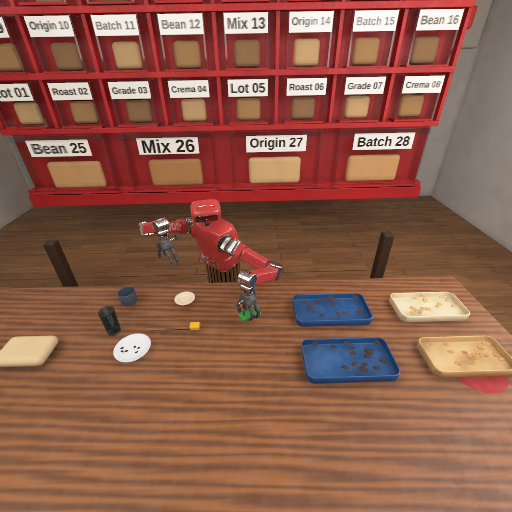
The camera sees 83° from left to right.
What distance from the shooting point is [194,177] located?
10.748 ft

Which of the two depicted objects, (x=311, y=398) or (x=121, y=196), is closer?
(x=311, y=398)

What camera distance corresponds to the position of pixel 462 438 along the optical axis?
109.7cm

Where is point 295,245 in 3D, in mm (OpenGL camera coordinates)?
(520, 138, -3815)

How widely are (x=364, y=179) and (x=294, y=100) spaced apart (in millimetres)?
1180

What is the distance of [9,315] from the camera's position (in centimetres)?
169.1

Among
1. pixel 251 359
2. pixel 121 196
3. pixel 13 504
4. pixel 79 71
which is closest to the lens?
pixel 13 504

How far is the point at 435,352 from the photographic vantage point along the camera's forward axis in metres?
1.417

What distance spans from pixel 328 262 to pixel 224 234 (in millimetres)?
1891

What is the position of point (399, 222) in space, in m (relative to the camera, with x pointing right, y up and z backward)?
(2.141, 0.500, -4.325)

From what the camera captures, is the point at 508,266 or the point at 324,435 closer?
the point at 324,435

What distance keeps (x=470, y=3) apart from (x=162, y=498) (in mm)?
3927

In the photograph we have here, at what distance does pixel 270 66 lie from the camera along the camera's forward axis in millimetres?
2772

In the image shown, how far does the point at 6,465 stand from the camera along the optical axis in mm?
1046

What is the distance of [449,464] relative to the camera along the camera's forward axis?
3.368 feet

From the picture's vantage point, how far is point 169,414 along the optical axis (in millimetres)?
1191

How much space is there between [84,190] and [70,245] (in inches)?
41.23

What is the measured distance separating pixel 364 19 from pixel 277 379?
295.1cm

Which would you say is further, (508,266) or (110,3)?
(508,266)

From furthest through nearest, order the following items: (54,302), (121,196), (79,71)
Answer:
(121,196) → (79,71) → (54,302)

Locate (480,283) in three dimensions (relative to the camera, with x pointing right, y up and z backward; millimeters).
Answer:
(2397, -294, -3095)

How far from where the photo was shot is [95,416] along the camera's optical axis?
3.900 feet

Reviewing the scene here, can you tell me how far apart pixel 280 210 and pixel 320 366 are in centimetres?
362.3
